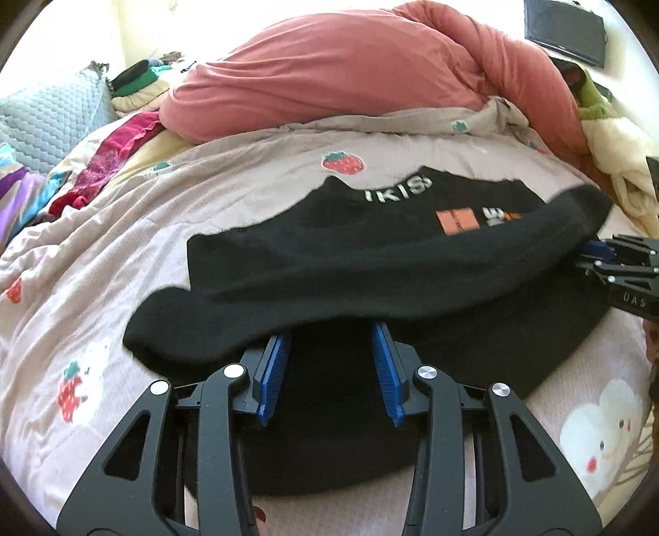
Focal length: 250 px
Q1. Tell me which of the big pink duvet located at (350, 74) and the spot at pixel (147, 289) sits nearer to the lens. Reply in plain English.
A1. Of the two, the big pink duvet located at (350, 74) and the spot at pixel (147, 289), the one nearest the camera is the spot at pixel (147, 289).

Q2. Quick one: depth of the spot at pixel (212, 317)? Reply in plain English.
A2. In this image, the depth of the spot at pixel (212, 317) is roughly 144 mm.

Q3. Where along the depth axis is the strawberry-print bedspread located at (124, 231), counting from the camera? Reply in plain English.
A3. The estimated depth of the strawberry-print bedspread located at (124, 231) from the camera is 253 mm.

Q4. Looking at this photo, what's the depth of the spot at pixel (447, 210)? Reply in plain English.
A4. The spot at pixel (447, 210) is at a depth of 234 mm.

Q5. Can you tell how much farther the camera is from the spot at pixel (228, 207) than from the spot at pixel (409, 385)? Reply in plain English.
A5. Relative to the spot at pixel (409, 385), the spot at pixel (228, 207) is further back by 210 mm.

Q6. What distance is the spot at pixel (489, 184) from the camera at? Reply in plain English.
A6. From the viewpoint of this photo, the spot at pixel (489, 184) is 270 mm away.

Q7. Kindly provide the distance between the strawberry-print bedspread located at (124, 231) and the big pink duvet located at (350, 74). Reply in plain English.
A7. The distance from the strawberry-print bedspread located at (124, 231) to the big pink duvet located at (350, 74) is 434 mm.

